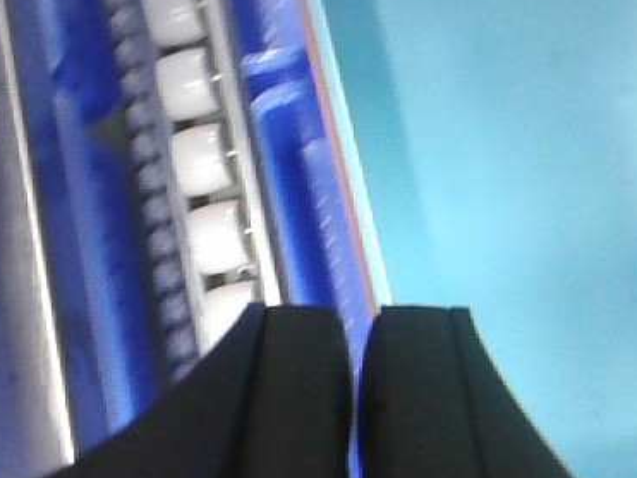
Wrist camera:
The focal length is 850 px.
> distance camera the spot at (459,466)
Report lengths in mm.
83
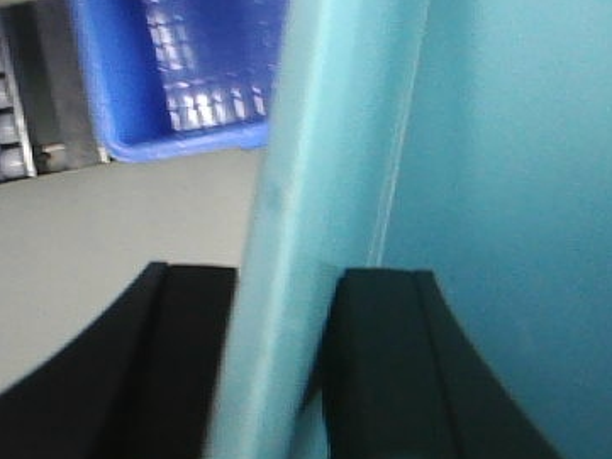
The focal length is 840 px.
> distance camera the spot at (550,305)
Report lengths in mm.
182
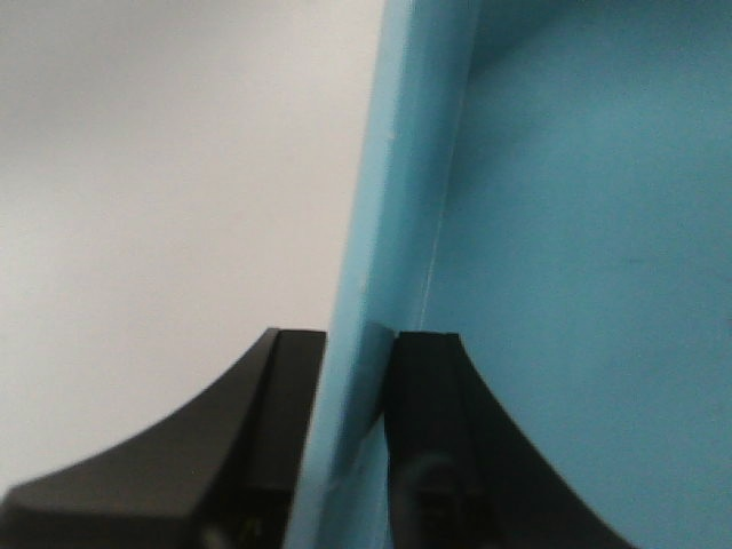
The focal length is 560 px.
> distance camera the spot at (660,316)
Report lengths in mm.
176
